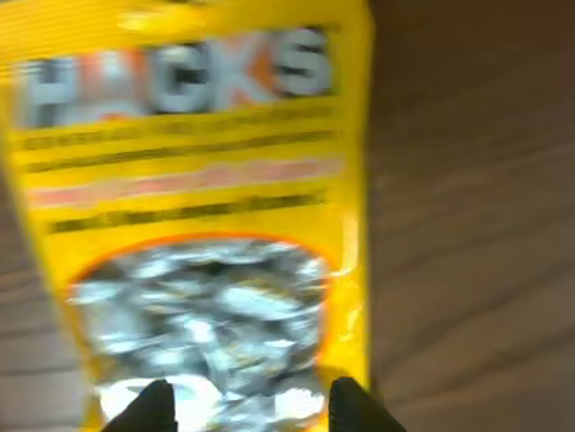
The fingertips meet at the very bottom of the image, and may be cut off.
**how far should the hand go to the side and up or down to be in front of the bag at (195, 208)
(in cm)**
1.4 left, then 2.9 up

